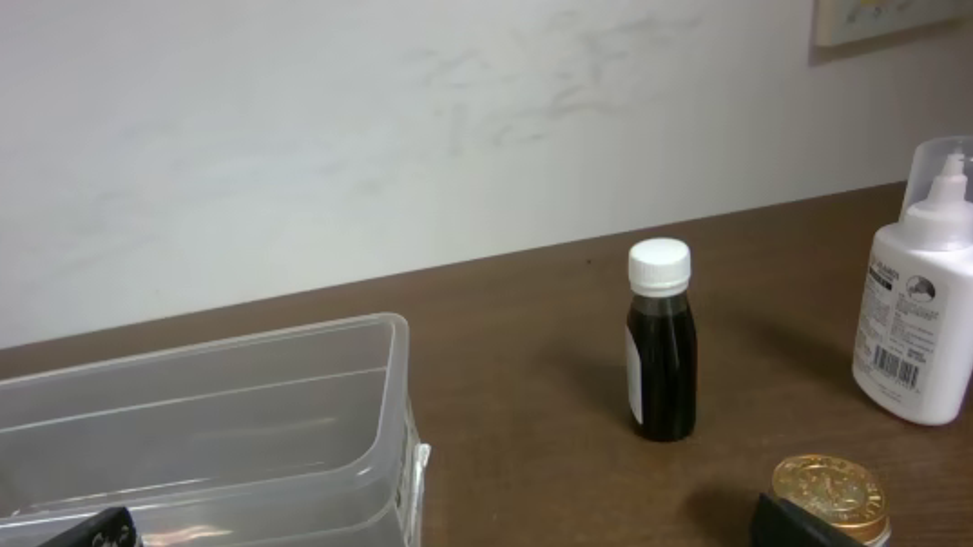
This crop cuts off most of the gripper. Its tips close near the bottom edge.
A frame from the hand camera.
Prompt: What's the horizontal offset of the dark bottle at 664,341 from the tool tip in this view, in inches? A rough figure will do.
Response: Right by 5 inches

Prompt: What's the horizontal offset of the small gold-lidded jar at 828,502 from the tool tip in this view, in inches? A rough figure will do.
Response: Right by 6 inches

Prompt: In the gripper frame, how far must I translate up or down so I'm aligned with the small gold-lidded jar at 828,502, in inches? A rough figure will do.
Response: Down by 3 inches

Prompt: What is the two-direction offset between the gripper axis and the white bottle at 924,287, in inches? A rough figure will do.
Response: Right by 9 inches and down by 1 inch

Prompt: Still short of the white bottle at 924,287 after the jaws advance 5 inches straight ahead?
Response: Yes

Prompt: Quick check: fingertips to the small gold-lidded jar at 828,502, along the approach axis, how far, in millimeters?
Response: 104 millimeters

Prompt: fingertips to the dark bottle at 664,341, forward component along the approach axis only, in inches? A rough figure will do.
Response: 8 inches

